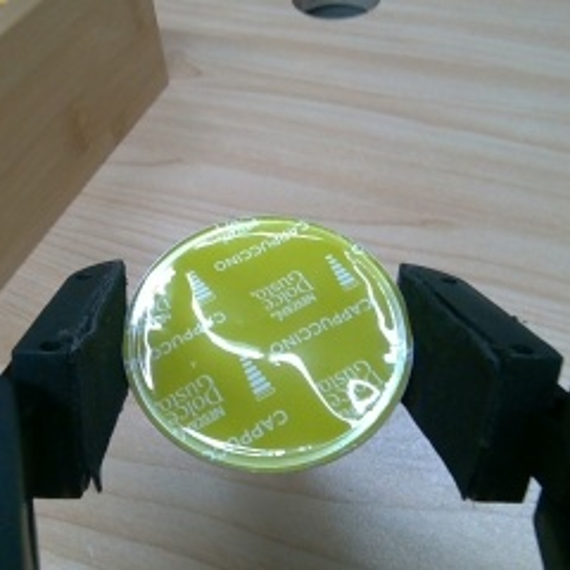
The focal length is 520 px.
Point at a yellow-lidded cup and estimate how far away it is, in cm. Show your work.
Position in the image: (269, 333)
Edges: (130, 372), (404, 317)
Apparent size = sqrt((404 - 130)^2 + (372 - 317)^2) = 279 px
True size: about 4.4 cm
Depth = focal length * true size / apparent size = 520 * 4.4 / 279 = 8.2 cm
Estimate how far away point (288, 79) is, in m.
0.253
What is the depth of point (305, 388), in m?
0.076
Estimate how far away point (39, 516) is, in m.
0.149
